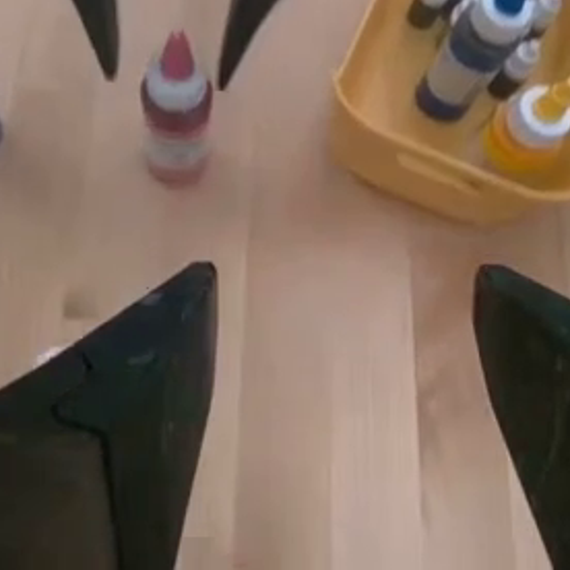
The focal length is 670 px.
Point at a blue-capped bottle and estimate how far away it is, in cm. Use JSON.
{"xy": [490, 29], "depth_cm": 33.8}
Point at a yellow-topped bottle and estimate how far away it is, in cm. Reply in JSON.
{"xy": [531, 124], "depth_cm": 31.3}
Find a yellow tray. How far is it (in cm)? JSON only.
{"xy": [416, 155], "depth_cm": 32.9}
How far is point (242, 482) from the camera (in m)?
0.326
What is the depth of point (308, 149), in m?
0.400
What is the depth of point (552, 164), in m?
0.362
